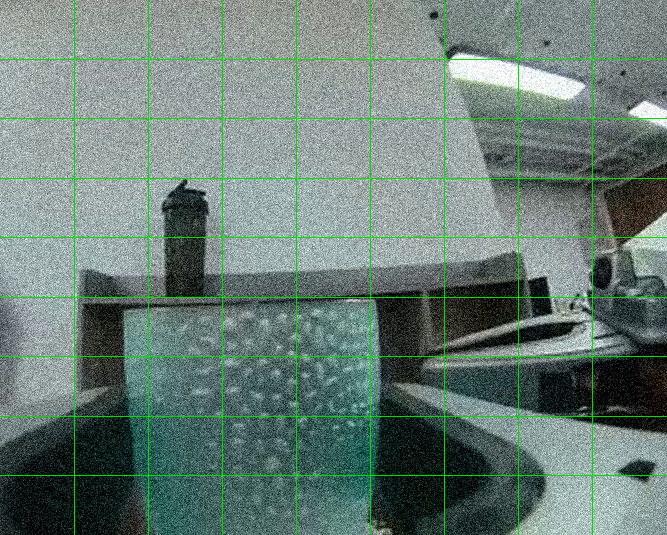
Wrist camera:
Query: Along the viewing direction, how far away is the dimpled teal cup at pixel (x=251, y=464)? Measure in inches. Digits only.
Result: 2.8
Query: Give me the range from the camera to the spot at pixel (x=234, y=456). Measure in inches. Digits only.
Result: 2.7
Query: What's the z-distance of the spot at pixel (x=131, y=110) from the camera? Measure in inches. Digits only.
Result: 24.7
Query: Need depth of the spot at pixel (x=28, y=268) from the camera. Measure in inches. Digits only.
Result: 20.0
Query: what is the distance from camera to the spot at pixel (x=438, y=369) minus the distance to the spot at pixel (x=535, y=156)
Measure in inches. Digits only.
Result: -134.3
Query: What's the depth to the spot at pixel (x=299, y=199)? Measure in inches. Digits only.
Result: 27.5
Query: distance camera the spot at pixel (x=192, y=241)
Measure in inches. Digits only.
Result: 20.5
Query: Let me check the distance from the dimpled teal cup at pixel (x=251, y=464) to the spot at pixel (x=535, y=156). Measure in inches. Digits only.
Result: 177.5
